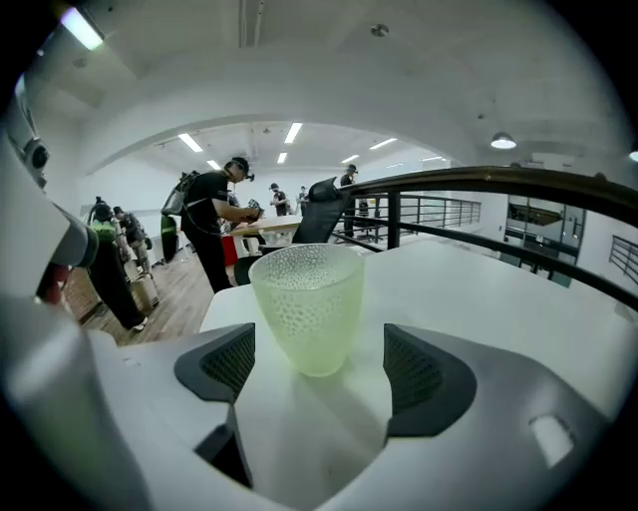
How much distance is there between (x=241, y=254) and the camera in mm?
1215

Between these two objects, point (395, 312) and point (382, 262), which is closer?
point (395, 312)

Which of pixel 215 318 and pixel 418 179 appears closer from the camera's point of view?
pixel 215 318

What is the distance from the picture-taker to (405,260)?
0.31 meters

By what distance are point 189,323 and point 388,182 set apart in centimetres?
200.9

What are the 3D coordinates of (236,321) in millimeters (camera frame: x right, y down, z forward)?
(-112, 94, 181)

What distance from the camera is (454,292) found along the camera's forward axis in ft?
0.62

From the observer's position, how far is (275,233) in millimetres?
1215

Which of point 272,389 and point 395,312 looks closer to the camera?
point 272,389

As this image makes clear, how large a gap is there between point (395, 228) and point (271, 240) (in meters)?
0.91

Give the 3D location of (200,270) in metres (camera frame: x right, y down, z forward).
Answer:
(-2.255, 0.339, 2.443)

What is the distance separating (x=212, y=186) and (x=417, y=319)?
1.37 m

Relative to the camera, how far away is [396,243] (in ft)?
2.45

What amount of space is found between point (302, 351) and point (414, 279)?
234mm

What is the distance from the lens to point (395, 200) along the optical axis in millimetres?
682

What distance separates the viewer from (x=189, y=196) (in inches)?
35.65

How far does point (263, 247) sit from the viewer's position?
2.126 feet
